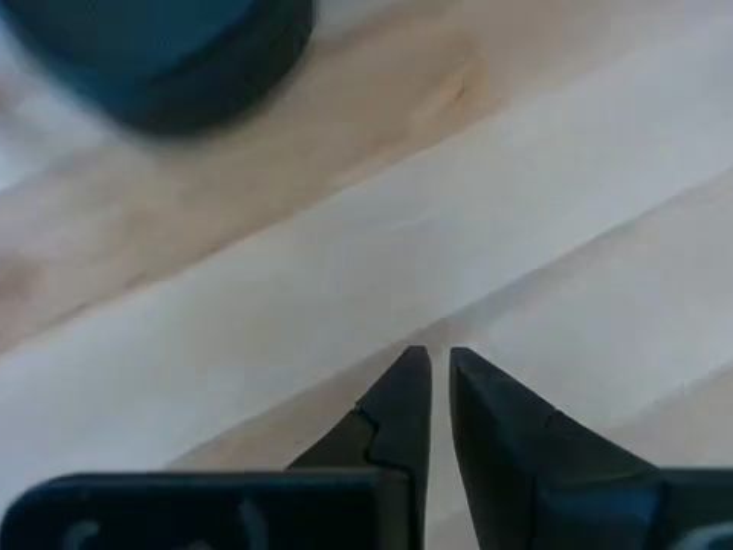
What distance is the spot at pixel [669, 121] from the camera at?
13.3 centimetres
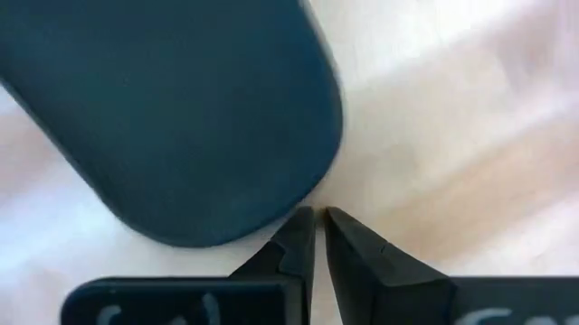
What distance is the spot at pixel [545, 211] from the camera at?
10.2 centimetres
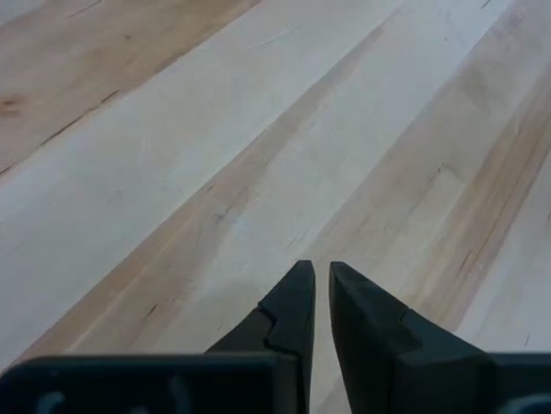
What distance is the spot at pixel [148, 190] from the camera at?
13.5 centimetres
